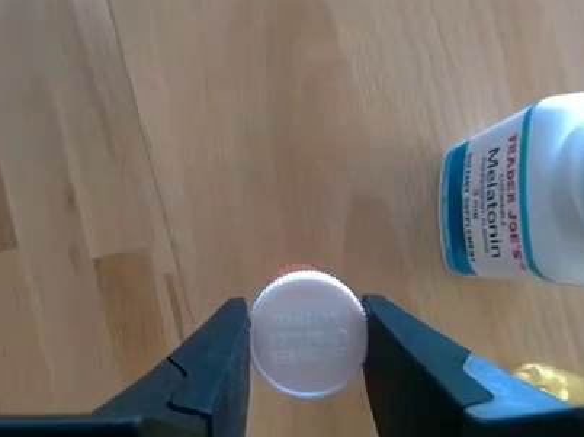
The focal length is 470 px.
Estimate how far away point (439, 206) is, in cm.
17.5
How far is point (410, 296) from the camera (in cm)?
17.4
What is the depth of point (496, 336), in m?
0.175
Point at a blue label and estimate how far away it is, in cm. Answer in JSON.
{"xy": [456, 209], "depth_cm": 15.7}
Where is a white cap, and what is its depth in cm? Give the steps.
Position in the image: (307, 334)
Edge pixels: (308, 270), (308, 398)
Size in the image = 398 - 270 = 128 px
True size ≈ 2.7 cm
Distance = focal length * true size / size in the image = 470 * 2.7 / 128 = 9.9 cm
